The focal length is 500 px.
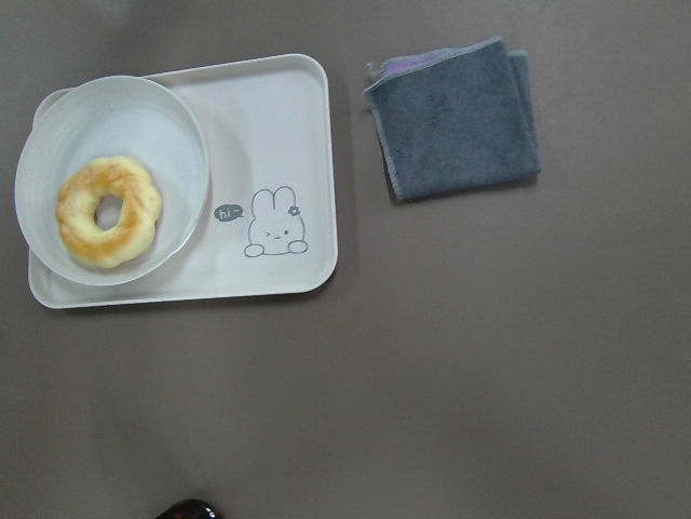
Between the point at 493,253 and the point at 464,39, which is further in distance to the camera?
the point at 464,39

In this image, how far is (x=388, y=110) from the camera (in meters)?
0.444

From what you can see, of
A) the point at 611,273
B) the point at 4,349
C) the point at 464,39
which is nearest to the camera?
the point at 611,273

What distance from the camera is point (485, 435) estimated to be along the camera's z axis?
40.2 centimetres

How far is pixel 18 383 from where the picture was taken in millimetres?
486

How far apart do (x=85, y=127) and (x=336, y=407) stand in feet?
1.207

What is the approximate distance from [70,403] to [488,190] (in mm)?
433

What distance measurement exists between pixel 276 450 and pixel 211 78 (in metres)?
0.353

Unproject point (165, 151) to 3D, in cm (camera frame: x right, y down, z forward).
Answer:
(-17.5, -10.2, 48.2)

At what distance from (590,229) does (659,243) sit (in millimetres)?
52

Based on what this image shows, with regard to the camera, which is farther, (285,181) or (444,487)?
(285,181)

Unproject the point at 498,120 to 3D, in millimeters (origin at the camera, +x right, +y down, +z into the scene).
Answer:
(128, -116, 424)

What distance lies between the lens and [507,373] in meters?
0.405

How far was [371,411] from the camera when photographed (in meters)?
0.421

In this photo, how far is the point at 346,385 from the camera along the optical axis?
1.403 ft

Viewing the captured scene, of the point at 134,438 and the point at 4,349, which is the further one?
the point at 4,349

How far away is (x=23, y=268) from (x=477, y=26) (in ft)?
1.629

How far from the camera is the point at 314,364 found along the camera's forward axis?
43.5 cm

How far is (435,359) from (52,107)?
0.435 metres

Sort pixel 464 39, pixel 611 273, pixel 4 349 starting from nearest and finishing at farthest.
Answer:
pixel 611 273, pixel 464 39, pixel 4 349

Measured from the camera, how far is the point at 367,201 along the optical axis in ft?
1.459

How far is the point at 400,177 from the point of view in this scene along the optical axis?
1.403 ft

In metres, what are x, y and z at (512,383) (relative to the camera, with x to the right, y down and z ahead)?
(0.134, 0.101, 0.403)
